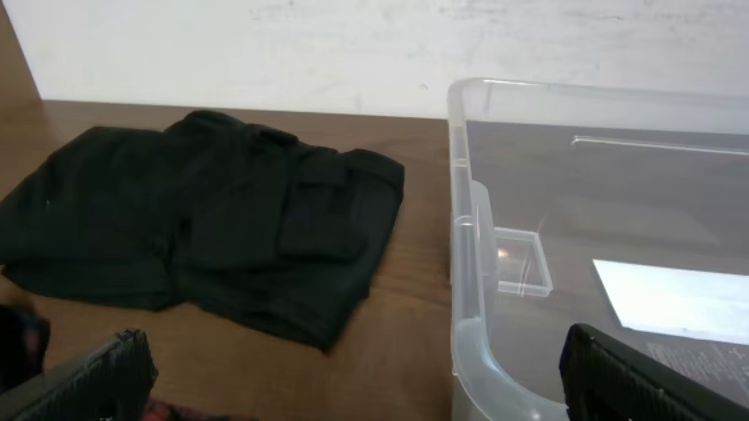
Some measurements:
More than 15 centimetres wide: is that true of the garment seen at (208, 213)? Yes
i need the depth for the garment seen at (208, 213)
Round it. Tell me briefly. The camera sees the garment seen at (208, 213) at a depth of 31 centimetres.
How far is the container seen at (605, 175) from me, looking through this camera? Round it. Tell me briefly. From the viewpoint of this photo, the container seen at (605, 175) is 34 centimetres away.
